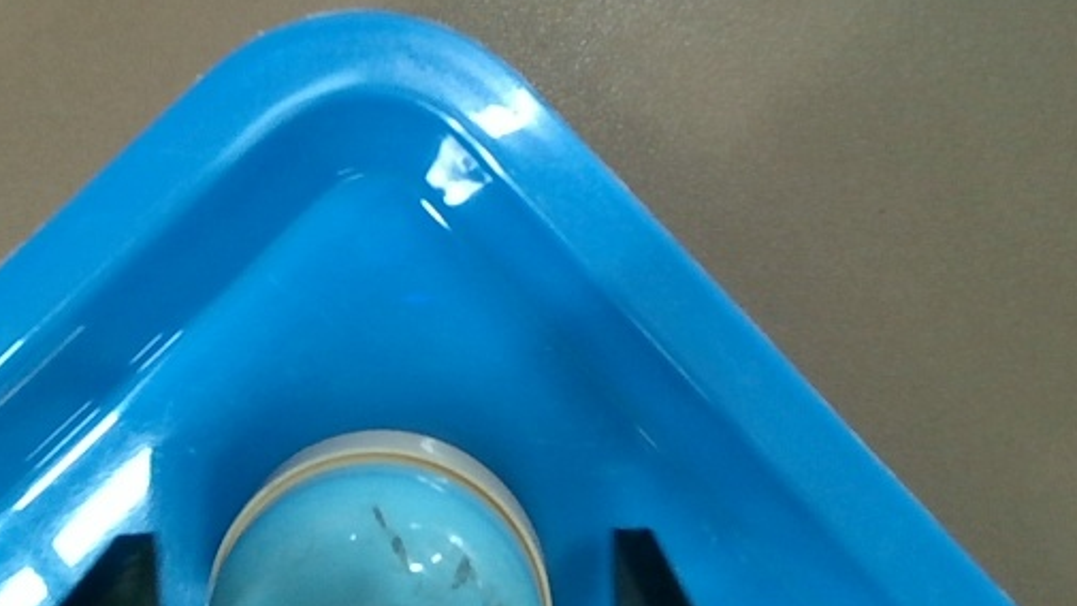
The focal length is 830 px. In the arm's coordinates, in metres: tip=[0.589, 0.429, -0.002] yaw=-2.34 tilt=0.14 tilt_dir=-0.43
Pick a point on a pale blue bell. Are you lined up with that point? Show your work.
Pale blue bell: at (380, 589)
Where the gripper would land: (385, 551)
Gap right in the image ≈ 0.003 m
Gap up in the image ≈ 0.007 m, ignoring height (the point only appears below the landing spot because of the viewpoint)
Image right, in the arm's axes = (cos(yaw), sin(yaw)) = (cos(-2.34), sin(-2.34)) = (-0.696, -0.718)
Image up, in the arm's axes = (-sin(yaw), cos(yaw)) = (0.718, -0.696)
Move = gap right · image right + gap up · image up = 0.003 · (-0.696, -0.718) + 0.007 · (0.718, -0.696) = (0.003, -0.007) m
New position = tip + move = (0.589, 0.429) + (0.003, -0.007) = (0.592, 0.422) m
Length of the move = √(0.003² + (-0.007)²) = 0.008 m
Lined up (within 0.02 m)? 0.008 < 0.02, so yes
